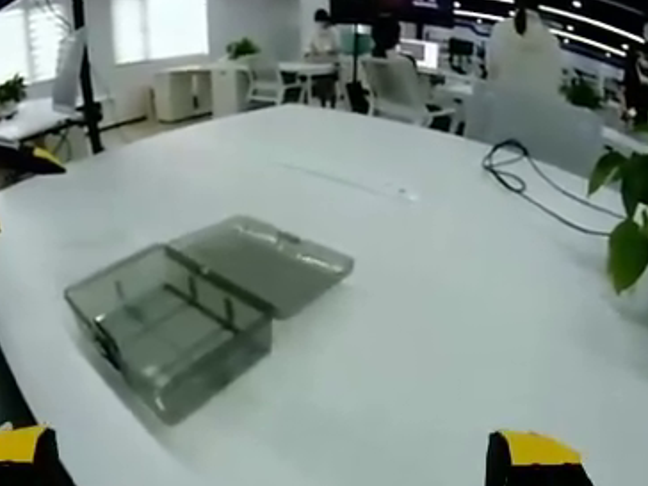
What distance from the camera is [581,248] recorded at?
1.703ft

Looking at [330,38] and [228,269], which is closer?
[228,269]

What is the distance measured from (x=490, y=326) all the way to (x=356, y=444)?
194mm

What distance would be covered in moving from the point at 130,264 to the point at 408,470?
1.002ft

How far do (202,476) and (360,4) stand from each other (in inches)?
158.19

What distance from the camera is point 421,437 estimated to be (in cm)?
24.1

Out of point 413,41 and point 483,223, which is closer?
point 483,223

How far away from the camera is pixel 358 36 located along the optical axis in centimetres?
340.4

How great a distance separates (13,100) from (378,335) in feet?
11.673

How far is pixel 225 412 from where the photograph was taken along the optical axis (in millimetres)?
249

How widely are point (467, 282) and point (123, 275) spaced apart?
0.373 m

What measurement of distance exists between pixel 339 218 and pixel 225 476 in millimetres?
393

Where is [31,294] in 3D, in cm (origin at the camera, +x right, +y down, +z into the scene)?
(-33.9, 5.6, 34.0)

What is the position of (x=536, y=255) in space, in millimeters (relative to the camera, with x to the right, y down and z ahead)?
(309, 13, 485)

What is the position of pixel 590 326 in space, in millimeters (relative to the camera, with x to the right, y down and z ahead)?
(313, 88, 351)

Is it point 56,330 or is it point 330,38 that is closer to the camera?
point 56,330

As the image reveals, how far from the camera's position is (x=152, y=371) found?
27.3cm

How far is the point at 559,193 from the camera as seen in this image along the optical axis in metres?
0.746

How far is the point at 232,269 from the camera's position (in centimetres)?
36.5

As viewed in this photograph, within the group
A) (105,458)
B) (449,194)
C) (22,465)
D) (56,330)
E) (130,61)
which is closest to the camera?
(22,465)

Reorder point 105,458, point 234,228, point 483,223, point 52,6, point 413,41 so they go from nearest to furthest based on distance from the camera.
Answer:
point 105,458
point 234,228
point 483,223
point 413,41
point 52,6

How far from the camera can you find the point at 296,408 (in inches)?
10.18

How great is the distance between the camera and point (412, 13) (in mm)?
2384
